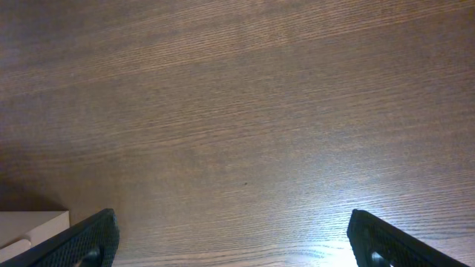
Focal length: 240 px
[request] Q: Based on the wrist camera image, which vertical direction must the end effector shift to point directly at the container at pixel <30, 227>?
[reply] down
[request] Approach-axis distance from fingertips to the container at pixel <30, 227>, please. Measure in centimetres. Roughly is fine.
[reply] 12
